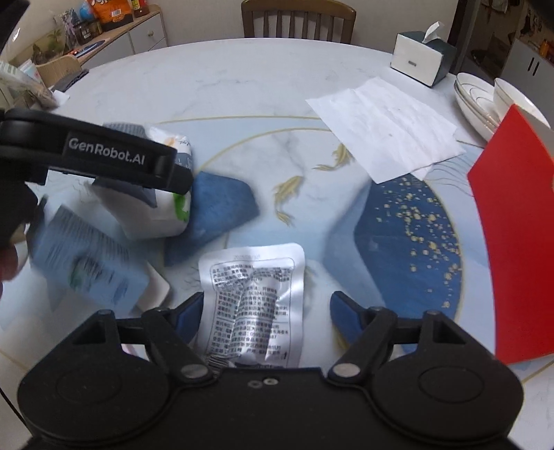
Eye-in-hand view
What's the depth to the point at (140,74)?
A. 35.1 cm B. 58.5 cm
A.
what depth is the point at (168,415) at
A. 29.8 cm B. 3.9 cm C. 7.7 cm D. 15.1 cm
B.
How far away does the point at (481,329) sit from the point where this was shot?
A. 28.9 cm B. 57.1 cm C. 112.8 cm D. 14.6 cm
D.
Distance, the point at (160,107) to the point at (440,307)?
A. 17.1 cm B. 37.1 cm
B.
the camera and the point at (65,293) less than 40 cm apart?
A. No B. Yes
B.
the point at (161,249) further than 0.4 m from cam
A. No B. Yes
A.
